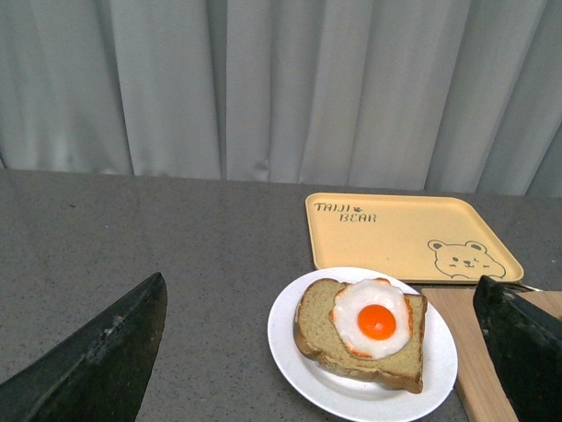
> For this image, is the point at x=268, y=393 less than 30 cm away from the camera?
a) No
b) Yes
a)
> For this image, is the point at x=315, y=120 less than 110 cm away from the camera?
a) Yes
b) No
a)
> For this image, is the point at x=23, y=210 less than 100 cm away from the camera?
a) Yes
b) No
a)
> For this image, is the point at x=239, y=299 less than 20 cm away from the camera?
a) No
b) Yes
a)
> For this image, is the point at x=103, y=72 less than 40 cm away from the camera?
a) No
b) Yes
a)
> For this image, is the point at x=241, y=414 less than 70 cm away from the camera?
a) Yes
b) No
a)
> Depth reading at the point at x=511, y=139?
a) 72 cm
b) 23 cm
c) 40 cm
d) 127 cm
a)
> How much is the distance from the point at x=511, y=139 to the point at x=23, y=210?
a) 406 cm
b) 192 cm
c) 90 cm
c)
